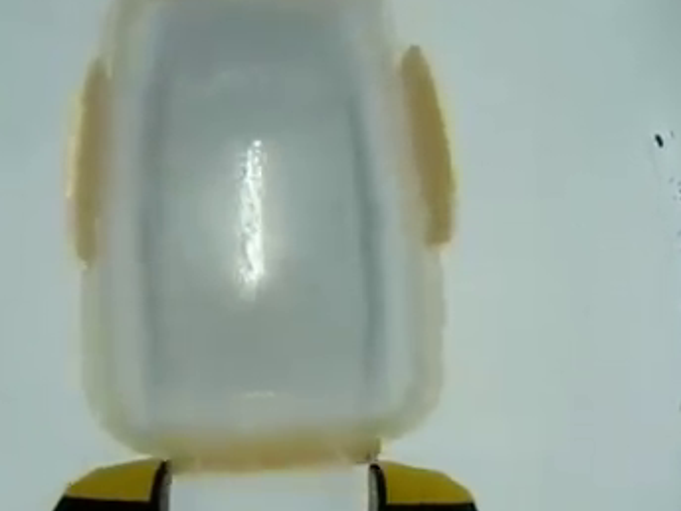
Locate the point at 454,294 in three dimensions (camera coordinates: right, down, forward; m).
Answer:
(0.058, 0.019, 0.204)

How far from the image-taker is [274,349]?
0.181m

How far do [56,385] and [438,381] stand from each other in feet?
0.609

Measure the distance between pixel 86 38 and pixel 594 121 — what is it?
0.335 metres

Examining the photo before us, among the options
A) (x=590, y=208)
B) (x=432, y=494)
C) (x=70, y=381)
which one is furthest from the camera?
(x=590, y=208)

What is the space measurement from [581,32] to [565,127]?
0.112 m

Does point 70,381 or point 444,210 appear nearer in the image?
point 70,381

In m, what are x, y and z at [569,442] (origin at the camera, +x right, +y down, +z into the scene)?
(0.145, 0.110, 0.209)

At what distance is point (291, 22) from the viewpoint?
0.208m

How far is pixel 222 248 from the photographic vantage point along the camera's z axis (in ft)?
0.601

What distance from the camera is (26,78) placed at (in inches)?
6.78

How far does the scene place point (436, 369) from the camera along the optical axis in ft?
0.644

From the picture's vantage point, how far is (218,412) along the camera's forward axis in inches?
6.74

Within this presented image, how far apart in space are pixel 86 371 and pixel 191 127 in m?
0.129

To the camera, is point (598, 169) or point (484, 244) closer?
point (484, 244)

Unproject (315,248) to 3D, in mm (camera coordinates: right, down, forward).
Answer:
(-11, -3, 192)

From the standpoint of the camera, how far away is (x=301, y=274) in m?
0.189

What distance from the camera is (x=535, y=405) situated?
20.6 cm

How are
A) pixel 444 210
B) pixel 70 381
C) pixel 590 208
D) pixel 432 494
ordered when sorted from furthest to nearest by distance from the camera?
pixel 590 208 → pixel 444 210 → pixel 70 381 → pixel 432 494

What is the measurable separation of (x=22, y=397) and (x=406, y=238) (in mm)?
207

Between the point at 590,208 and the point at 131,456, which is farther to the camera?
the point at 590,208

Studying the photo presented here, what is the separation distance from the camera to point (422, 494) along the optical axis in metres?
0.089
